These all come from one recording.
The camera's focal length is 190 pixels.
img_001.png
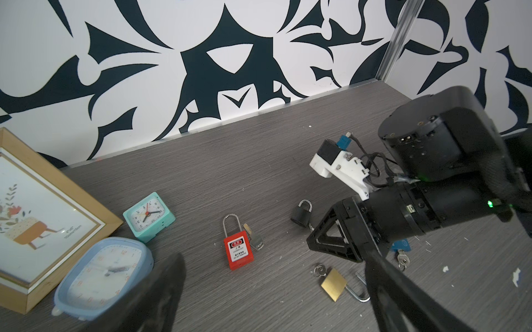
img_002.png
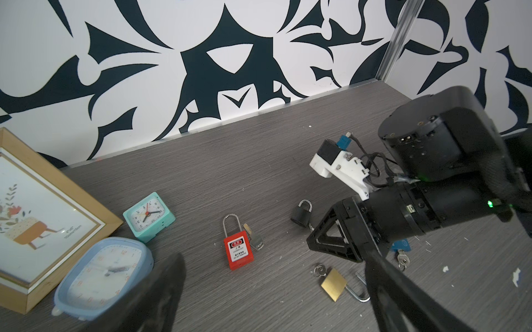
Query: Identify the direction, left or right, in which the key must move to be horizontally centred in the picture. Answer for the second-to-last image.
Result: left
